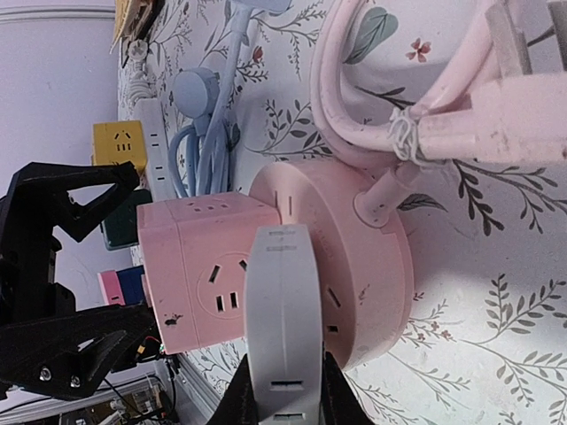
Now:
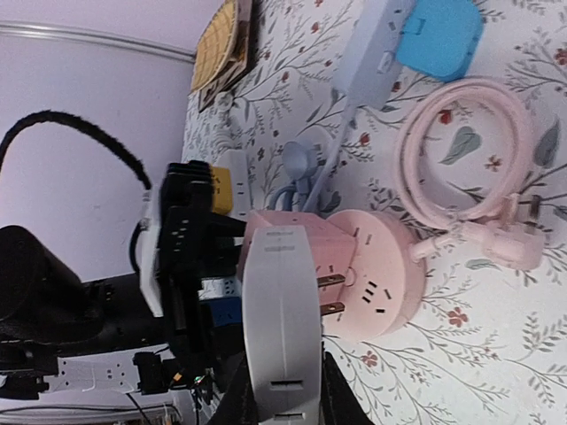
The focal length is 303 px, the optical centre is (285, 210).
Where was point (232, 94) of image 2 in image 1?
[147, 40]
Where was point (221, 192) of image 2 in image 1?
[133, 148]
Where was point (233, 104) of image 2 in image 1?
[148, 51]
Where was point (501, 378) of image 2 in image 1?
[458, 364]
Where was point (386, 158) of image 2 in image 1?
[281, 71]
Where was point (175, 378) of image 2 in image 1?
[139, 351]
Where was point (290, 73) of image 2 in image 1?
[189, 2]
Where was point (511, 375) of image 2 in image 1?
[471, 362]
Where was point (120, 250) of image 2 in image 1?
hidden
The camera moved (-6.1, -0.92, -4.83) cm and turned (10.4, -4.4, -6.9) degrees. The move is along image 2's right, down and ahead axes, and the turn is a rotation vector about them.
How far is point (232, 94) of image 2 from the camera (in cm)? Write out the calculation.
Match in image 1: (147, 40)
Lens distortion: too large to triangulate
Depth ≈ 48.5 cm
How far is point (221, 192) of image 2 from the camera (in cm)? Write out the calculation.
Match in image 1: (133, 148)
Lens distortion: too large to triangulate
Depth ≈ 37.8 cm
